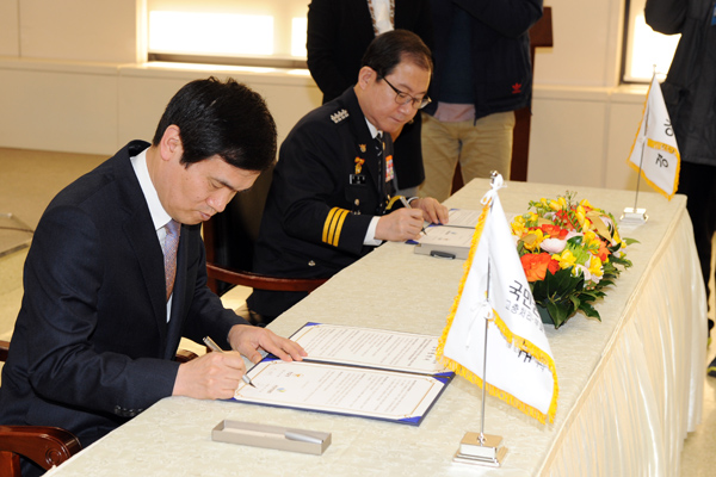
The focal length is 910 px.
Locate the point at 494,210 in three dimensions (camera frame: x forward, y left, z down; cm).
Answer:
(131, -20, -4)

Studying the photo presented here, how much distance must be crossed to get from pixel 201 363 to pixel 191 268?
45 centimetres

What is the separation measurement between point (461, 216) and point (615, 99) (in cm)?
350

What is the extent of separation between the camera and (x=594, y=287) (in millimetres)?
1996

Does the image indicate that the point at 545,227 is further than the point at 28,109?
No

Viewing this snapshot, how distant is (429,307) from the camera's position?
2.06 metres

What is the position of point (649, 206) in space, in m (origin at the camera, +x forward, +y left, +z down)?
(3.07, -0.99, -0.11)

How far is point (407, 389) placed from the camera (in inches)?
61.9

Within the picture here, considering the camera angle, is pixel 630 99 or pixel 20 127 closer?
pixel 630 99

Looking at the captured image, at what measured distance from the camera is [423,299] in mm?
2109

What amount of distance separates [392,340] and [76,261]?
0.63 metres

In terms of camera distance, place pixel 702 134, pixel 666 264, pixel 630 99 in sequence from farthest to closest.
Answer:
pixel 630 99 > pixel 702 134 > pixel 666 264

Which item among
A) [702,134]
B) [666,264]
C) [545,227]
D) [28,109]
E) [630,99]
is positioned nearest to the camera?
[545,227]

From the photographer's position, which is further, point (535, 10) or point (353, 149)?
point (535, 10)

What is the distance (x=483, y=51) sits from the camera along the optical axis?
4.17m

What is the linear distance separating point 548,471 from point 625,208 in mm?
1793

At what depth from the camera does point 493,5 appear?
3924 millimetres

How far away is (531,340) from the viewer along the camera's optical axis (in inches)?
52.0

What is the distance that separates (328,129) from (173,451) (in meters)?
1.60

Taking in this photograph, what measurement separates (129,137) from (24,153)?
3.19 ft

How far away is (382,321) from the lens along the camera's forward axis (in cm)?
196

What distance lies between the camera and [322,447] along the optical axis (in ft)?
4.41

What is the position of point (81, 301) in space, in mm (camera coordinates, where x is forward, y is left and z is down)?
(1577, 479, 109)
